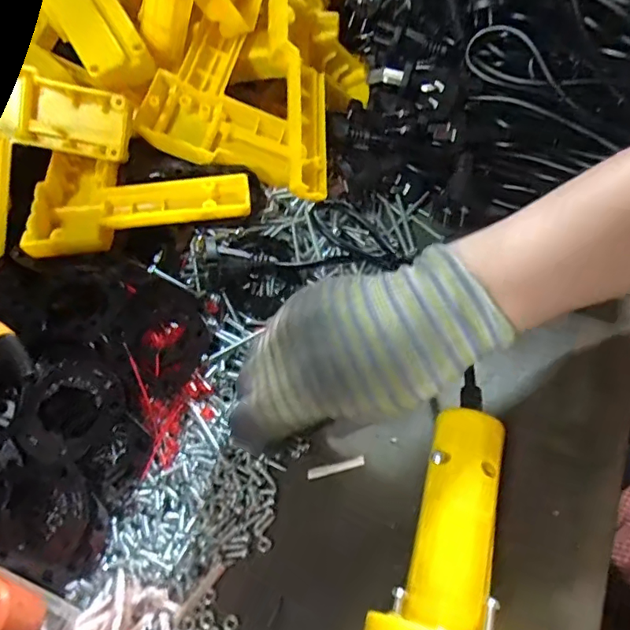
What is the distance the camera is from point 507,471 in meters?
0.282

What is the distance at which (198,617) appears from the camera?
246 mm

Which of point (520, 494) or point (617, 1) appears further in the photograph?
point (617, 1)

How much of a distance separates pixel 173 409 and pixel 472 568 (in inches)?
6.96

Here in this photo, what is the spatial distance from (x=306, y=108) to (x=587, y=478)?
0.297m

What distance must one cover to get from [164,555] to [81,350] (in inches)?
4.90

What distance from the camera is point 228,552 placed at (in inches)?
10.38

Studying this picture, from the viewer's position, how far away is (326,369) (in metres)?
0.223

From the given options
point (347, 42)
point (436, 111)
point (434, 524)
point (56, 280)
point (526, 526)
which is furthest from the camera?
point (347, 42)

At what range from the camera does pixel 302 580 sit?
0.260 metres

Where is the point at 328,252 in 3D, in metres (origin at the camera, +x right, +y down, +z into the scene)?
(0.010, -0.045, 0.365)

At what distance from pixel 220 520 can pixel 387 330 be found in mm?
138

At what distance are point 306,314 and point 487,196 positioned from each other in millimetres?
231

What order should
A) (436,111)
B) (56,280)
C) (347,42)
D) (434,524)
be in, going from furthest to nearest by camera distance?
(347,42)
(436,111)
(56,280)
(434,524)

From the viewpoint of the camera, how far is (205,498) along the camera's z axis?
0.275 meters

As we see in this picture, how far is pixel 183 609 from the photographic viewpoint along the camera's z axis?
9.71 inches

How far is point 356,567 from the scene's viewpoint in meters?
0.265

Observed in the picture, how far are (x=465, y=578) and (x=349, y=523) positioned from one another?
0.081 metres

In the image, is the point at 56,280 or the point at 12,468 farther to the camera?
the point at 56,280

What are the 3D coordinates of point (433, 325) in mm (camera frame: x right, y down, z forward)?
(53, 5, 230)

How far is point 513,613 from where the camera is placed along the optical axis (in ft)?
0.774

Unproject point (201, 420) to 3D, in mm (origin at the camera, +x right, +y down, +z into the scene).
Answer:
(-66, 61, 296)

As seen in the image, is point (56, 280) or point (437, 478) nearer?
point (437, 478)
